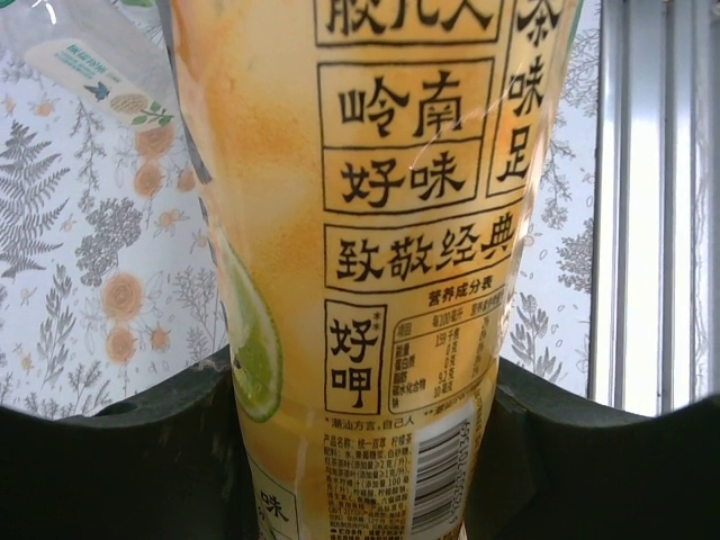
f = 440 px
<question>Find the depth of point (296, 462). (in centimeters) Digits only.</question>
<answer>9</answer>
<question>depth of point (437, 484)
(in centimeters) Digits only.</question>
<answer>9</answer>
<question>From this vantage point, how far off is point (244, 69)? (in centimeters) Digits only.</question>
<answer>6</answer>
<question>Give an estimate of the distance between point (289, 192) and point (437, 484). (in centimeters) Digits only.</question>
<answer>7</answer>
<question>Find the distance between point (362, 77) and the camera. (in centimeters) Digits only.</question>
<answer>5</answer>
